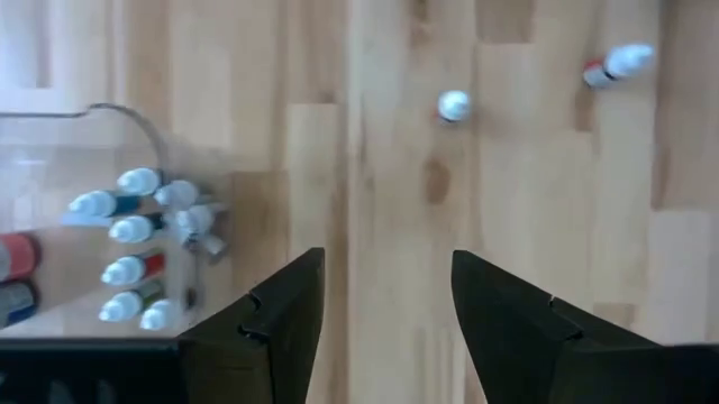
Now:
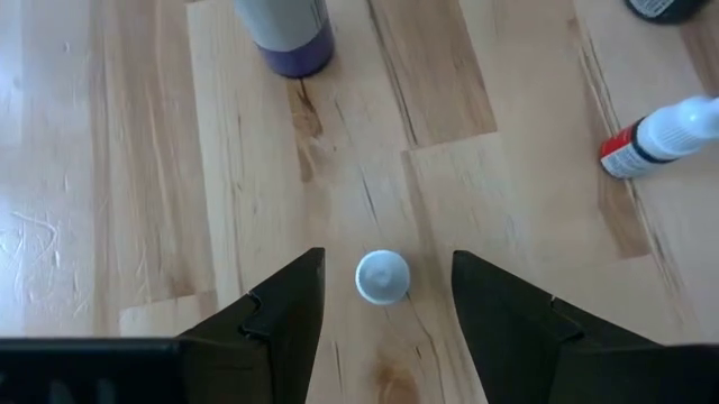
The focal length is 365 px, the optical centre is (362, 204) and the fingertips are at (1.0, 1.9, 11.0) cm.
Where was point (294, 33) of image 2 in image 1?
out of view
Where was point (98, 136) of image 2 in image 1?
out of view
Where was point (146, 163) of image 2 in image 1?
[314, 14]
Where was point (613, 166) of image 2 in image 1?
[589, 79]
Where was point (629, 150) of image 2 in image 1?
[599, 72]
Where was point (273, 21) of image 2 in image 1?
out of view
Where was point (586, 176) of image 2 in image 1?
[572, 83]
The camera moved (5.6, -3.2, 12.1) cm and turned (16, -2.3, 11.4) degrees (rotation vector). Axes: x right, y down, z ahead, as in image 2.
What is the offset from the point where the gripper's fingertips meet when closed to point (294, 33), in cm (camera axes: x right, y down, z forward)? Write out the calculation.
In image 1: out of view, so can't triangulate
Estimated depth ≈ 14.1 cm
Right of the camera = (x - centre x) * depth / focal length = (294 - 362) * 14.1 / 365 = -2.6 cm
Down from the camera = (y - centre y) * depth / focal length = (33 - 204) * 14.1 / 365 = -6.6 cm
Offset = (right, down, depth) - fingertips = (-2.6, -6.6, 14.1) - (1.0, 1.9, 11.0) = (-3.6, -8.5, 3.1) cm
If I closed now, would that point be between the fingertips? no
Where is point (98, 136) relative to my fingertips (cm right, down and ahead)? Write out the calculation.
In image 1: out of view, so can't triangulate
Estimated depth ≈ 17.3 cm
Right of the camera ≈ -12.7 cm
Down from the camera ≈ -3.3 cm
Offset = (right, down, depth) - fingertips = (-12.7, -3.3, 17.3) - (1.0, 1.9, 11.0) = (-13.7, -5.2, 6.3) cm
If I closed now, would that point be between the fingertips? no
